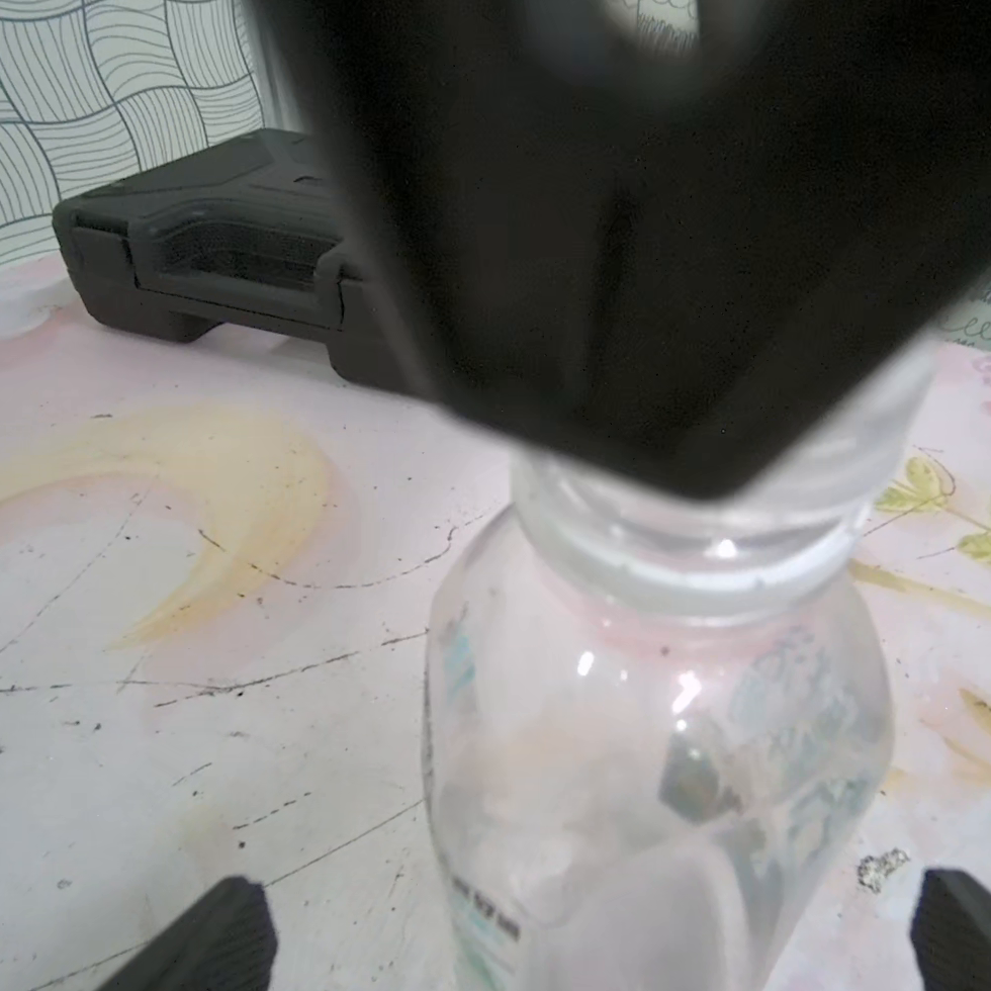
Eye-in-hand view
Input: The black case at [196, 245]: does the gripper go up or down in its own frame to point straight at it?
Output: up
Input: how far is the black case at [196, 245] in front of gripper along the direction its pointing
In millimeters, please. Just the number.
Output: 332
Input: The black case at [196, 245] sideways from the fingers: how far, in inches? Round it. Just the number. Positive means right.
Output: -8
